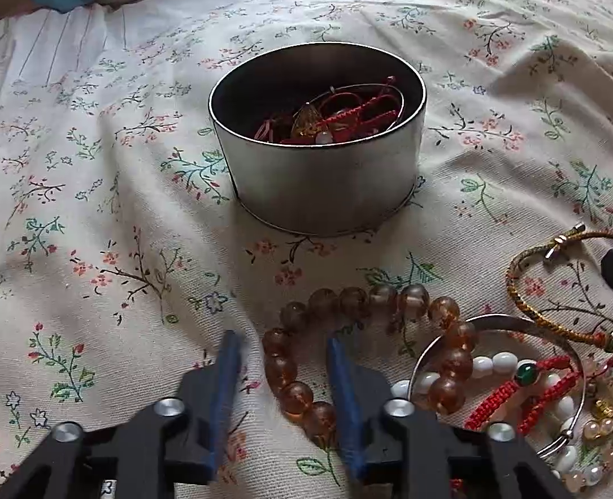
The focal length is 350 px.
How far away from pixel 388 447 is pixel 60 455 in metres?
0.073

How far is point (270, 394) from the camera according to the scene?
10.9 centimetres

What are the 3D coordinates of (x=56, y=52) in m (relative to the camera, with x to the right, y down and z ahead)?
(-0.427, -0.350, 0.418)

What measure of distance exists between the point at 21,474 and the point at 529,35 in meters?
0.340

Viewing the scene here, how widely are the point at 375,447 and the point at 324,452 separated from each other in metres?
0.032

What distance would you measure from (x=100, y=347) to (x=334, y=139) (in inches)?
5.71

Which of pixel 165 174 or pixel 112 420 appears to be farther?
pixel 165 174

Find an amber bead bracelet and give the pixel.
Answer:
(322, 305)

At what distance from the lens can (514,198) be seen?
0.145m

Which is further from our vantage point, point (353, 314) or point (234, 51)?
point (234, 51)

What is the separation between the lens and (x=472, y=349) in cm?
11.2

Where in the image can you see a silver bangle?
[497, 322]

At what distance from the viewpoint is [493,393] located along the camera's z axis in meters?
0.099

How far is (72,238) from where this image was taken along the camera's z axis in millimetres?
177

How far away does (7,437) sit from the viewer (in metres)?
0.099

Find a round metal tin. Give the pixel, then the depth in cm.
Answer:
(327, 180), 12.9 cm

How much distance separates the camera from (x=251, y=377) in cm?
11.2

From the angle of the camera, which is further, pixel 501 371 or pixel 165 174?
pixel 165 174

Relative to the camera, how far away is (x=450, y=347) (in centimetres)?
11.2

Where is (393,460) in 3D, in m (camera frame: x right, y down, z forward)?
(0.020, 0.045, 0.063)

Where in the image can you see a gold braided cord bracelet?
[531, 305]
